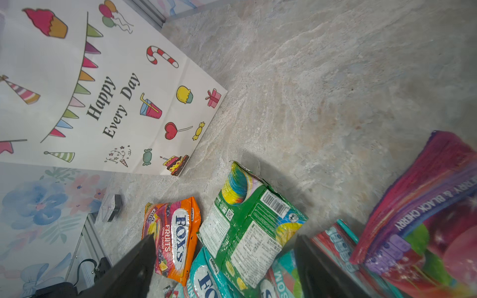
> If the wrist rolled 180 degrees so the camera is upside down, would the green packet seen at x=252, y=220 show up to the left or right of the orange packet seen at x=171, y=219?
Left
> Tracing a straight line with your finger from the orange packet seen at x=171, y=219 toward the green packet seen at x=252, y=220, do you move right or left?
Right
